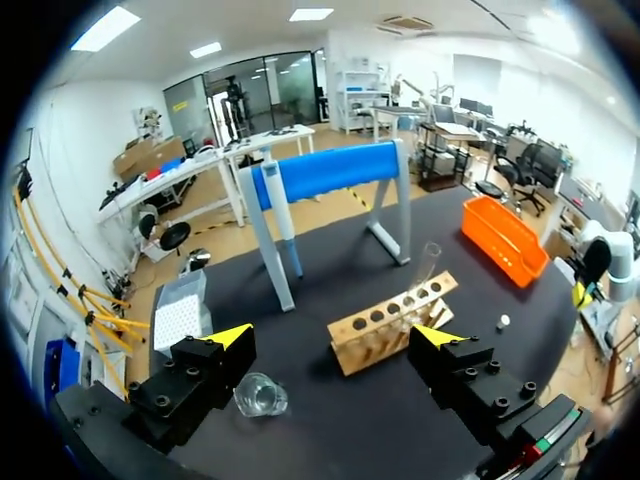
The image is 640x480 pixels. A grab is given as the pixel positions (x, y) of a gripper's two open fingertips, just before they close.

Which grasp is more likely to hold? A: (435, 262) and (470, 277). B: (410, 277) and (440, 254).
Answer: B

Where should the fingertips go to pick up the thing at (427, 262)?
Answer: [[412, 259], [441, 271]]

